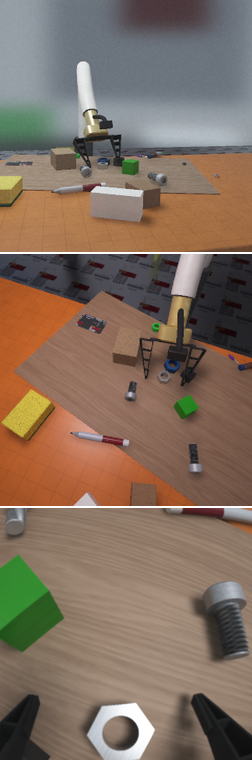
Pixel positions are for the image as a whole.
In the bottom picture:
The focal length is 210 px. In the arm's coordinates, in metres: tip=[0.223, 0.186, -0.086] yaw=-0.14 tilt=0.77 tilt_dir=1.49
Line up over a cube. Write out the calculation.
Cube: at (17, 604)
Spot straight below the gripper: (117, 701)
Gap right in the image ≈ -0.054 m
Gap up in the image ≈ 0.049 m
Image right, in the arm's axes = (cos(yaw), sin(yaw)) = (cos(-0.14), sin(-0.14)) = (0.990, -0.140)
Image up, in the arm's axes = (-sin(yaw), cos(yaw)) = (0.140, 0.990)
Move = gap right × image right + gap up × image up = -0.054 × (0.990, -0.140) + 0.049 × (0.140, 0.990) = (-0.047, 0.056) m
Goal = tip + move = (0.223, 0.186) + (-0.047, 0.056) = (0.176, 0.242) m
Distance to move = √((-0.047)² + 0.056²) = 0.073 m
Lined up before the move (within 0.02 m)? 0.073 ≥ 0.02, so no
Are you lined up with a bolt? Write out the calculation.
Bolt: at (228, 617)
Spot straight below the gripper: (117, 701)
Gap right in the image ≈ 0.074 m
Gap up in the image ≈ 0.049 m
Image right, in the arm's axes = (cos(yaw), sin(yaw)) = (cos(-0.14), sin(-0.14)) = (0.990, -0.140)
Image up, in the arm's axes = (-sin(yaw), cos(yaw)) = (0.140, 0.990)
Move = gap right × image right + gap up × image up = 0.074 × (0.990, -0.140) + 0.049 × (0.140, 0.990) = (0.080, 0.038) m
Goal = tip + move = (0.223, 0.186) + (0.080, 0.038) = (0.303, 0.224) m
Distance to move = √(0.080² + 0.038²) = 0.089 m
Lined up (within 0.02 m)? 0.089 ≥ 0.02, so no
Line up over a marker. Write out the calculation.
Marker: at (223, 514)
Spot straight below the gripper: (117, 701)
Gap right in the image ≈ 0.118 m
Gap up in the image ≈ 0.174 m
Image right, in the arm's axes = (cos(yaw), sin(yaw)) = (cos(-0.14), sin(-0.14)) = (0.990, -0.140)
Image up, in the arm's axes = (-sin(yaw), cos(yaw)) = (0.140, 0.990)
Move = gap right × image right + gap up × image up = 0.118 × (0.990, -0.140) + 0.174 × (0.140, 0.990) = (0.141, 0.156) m
Goal = tip + move = (0.223, 0.186) + (0.141, 0.156) = (0.364, 0.342) m
Distance to move = √(0.141² + 0.156²) = 0.210 m
Lined up before the move (within 0.02 m)? 0.210 ≥ 0.02, so no
